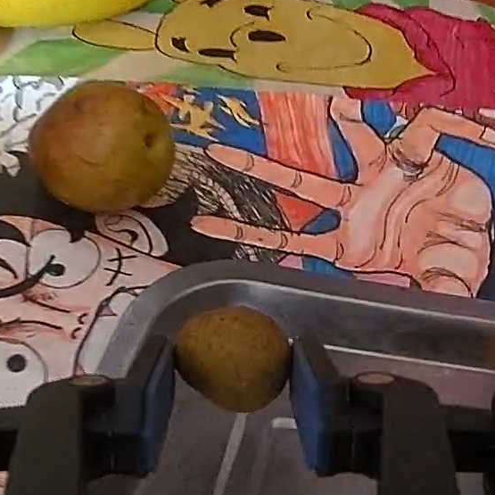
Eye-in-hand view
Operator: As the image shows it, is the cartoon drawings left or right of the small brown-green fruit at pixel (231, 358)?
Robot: Right
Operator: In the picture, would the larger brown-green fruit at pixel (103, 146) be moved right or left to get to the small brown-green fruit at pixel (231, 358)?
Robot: Right
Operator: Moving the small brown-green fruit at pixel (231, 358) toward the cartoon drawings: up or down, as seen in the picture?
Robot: Up
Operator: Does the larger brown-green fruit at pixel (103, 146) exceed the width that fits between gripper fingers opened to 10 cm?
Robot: No
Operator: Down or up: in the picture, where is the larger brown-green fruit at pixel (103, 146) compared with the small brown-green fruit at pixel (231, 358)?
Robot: Up
